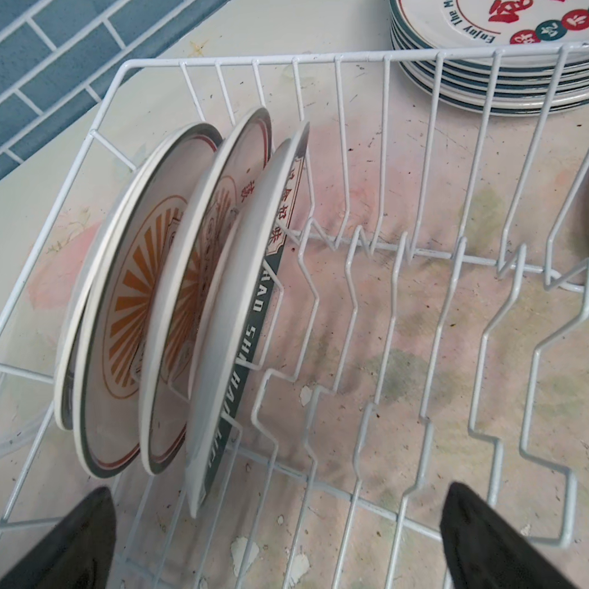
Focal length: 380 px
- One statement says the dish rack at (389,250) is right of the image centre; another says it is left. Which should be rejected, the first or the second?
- the second
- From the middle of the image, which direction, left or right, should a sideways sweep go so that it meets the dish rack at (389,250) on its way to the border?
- right
